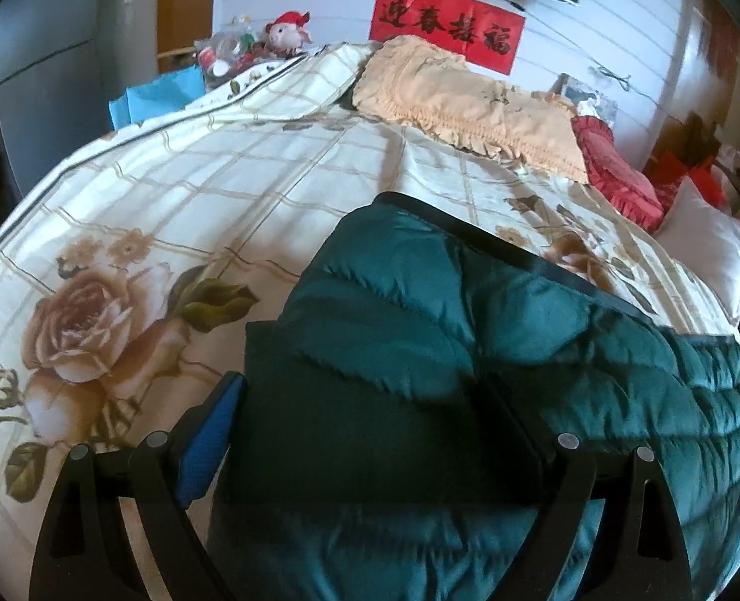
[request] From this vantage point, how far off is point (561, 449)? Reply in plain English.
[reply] From the viewpoint of this photo, point (561, 449) is 2.5 inches away.
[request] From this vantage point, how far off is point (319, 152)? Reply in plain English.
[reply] From the viewpoint of this photo, point (319, 152) is 15.1 inches away.
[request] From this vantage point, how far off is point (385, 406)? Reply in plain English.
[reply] From the viewpoint of this photo, point (385, 406) is 3.9 inches away.
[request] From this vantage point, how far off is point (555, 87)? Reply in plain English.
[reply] From the viewpoint of this photo, point (555, 87) is 28.4 inches away.
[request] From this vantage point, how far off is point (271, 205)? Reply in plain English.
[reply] From the viewpoint of this photo, point (271, 205) is 11.2 inches away.
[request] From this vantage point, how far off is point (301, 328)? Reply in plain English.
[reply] From the viewpoint of this photo, point (301, 328) is 4.4 inches away.
